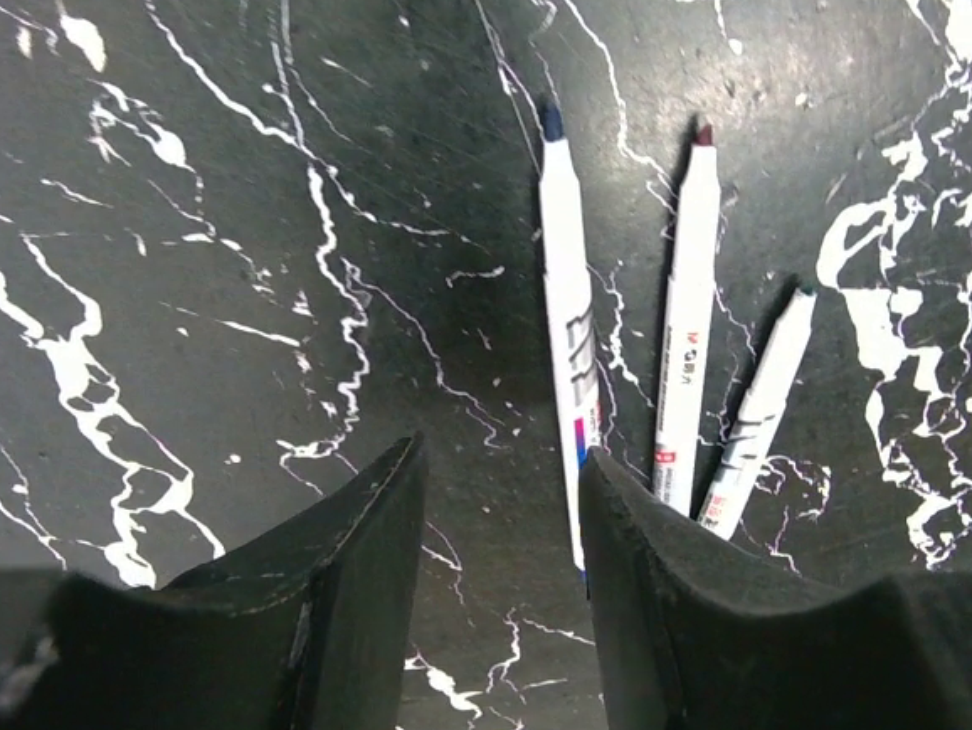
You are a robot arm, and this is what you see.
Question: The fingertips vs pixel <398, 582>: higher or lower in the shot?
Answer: Higher.

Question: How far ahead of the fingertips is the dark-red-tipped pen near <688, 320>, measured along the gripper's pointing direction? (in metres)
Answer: Roughly 0.022 m.

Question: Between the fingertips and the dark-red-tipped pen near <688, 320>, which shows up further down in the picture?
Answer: The fingertips.

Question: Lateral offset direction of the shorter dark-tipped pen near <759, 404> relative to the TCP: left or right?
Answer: Right.

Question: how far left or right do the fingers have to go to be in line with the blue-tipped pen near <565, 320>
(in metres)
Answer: Right 0.014 m.

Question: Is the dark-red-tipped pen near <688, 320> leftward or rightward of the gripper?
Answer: Right.

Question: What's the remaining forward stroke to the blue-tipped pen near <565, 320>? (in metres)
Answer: Roughly 0.020 m.

